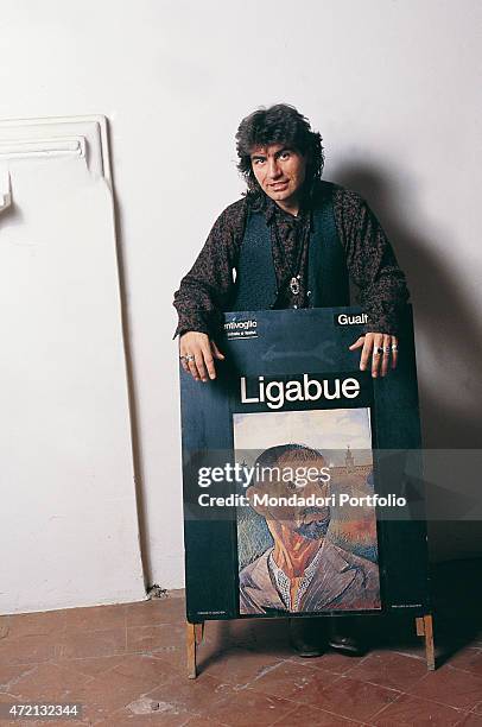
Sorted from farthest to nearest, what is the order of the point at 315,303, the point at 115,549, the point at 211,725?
the point at 115,549
the point at 315,303
the point at 211,725

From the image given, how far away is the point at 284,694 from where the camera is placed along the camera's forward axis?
2523 millimetres

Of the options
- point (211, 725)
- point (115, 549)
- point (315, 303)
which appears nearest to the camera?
point (211, 725)

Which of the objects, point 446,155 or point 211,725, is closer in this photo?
point 211,725

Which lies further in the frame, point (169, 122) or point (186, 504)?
point (169, 122)

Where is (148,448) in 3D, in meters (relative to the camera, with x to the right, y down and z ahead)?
(-0.33, 0.31, 3.32)

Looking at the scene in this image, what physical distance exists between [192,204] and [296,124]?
607 mm

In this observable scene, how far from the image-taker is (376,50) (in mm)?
3238

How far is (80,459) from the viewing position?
326 centimetres

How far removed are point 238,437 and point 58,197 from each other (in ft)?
3.68

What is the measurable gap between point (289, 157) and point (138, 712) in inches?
64.9

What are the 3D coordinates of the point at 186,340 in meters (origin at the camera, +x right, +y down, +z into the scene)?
(-0.16, -0.07, 2.63)

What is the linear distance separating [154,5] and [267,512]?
70.0 inches

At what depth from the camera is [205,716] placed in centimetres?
243

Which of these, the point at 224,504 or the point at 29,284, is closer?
the point at 224,504

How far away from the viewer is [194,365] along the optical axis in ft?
8.59

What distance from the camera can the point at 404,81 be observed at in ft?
10.7

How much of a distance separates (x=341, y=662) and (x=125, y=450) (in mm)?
1078

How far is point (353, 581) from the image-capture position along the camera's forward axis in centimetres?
262

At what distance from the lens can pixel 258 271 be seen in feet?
9.29

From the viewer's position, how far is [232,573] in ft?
8.67

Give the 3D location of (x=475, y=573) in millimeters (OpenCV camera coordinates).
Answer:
(867, 775, 3383)

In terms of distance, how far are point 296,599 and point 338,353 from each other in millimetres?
715
